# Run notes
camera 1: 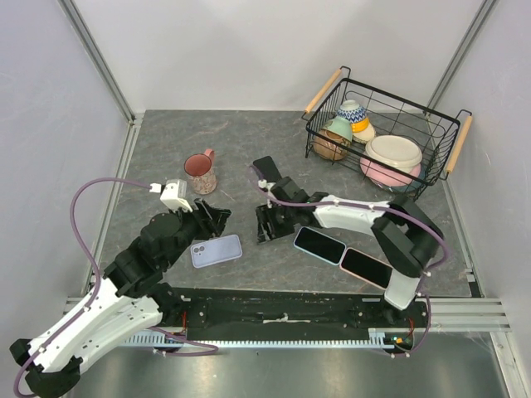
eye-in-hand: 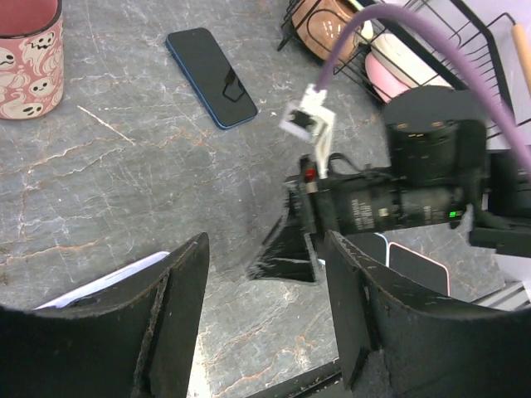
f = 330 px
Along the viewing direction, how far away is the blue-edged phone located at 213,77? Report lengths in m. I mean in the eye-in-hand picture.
Measured from the camera, the blue-edged phone located at 213,77 is 0.441 meters away.
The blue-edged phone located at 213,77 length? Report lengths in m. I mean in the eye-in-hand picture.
In the real world, the longest dimension of the blue-edged phone located at 213,77 is about 0.148 meters.
